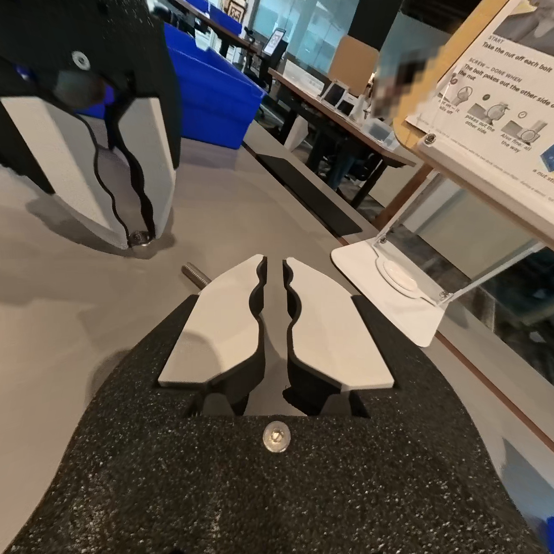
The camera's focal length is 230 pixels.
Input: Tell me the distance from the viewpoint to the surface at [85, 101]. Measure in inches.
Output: Maybe 5 inches.
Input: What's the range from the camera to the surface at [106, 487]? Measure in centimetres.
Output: The surface at [106, 487] sits about 4 centimetres away.
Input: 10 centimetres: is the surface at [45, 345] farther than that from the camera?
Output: yes
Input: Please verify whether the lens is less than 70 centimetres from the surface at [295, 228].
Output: yes
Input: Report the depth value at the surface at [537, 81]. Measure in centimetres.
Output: About 24 centimetres from the camera.
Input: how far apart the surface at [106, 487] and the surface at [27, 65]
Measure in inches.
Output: My estimate is 6 inches.
